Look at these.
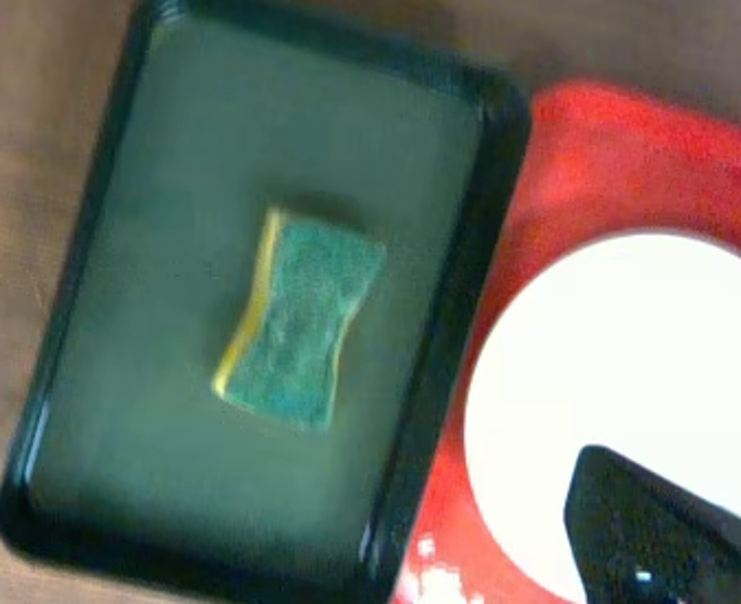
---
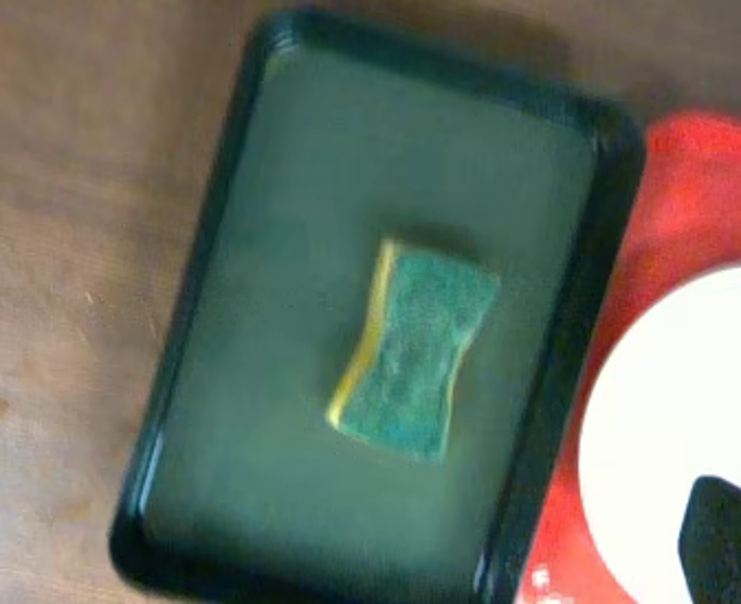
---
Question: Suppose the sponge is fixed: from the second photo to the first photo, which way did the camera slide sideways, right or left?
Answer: right

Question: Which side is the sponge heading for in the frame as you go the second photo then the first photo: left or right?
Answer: left

